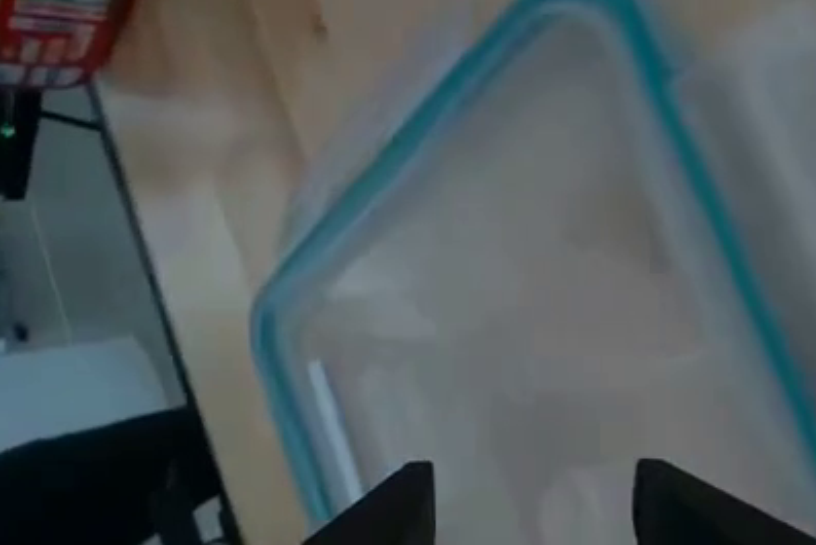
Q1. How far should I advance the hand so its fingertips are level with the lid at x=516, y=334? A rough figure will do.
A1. Approx. 0.10 m.

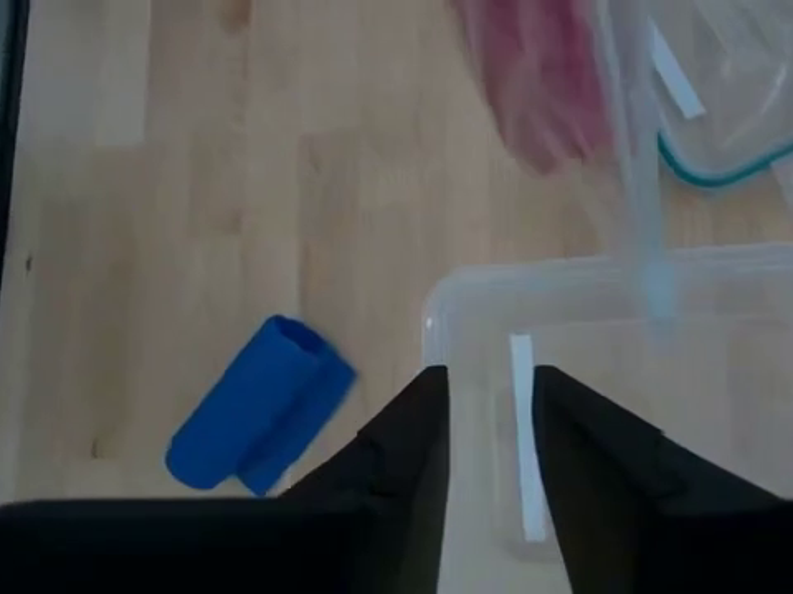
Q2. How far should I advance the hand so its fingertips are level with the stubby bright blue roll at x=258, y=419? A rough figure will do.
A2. Approx. 0.18 m.

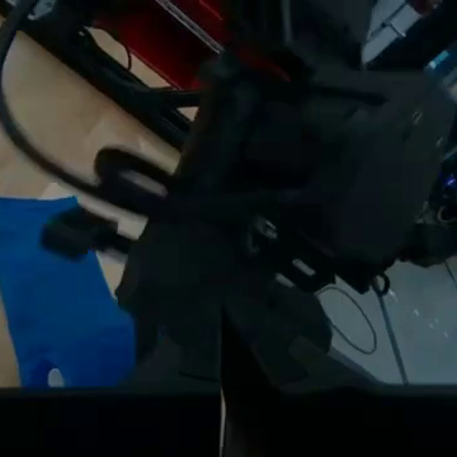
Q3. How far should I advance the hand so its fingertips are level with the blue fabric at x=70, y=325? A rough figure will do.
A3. Approx. 0.19 m.

